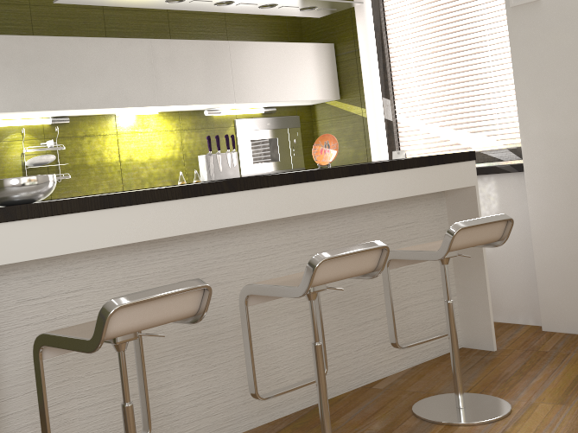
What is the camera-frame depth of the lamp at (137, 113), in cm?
513.7
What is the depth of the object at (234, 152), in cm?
543.0
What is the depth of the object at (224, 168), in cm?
539.3
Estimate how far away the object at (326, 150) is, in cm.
431.4
